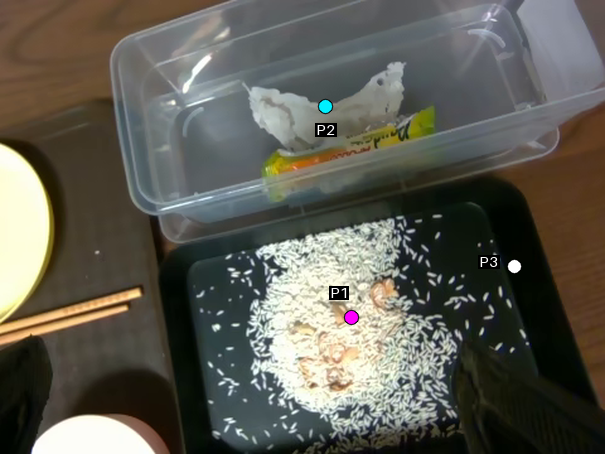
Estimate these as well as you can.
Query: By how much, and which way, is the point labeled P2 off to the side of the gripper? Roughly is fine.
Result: right: 64 millimeters
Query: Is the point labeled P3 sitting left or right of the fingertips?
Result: right
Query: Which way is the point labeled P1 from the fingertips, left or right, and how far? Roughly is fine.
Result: right: 81 millimeters
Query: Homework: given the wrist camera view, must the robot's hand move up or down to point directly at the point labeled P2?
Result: up
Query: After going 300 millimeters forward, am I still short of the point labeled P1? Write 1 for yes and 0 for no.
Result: 0
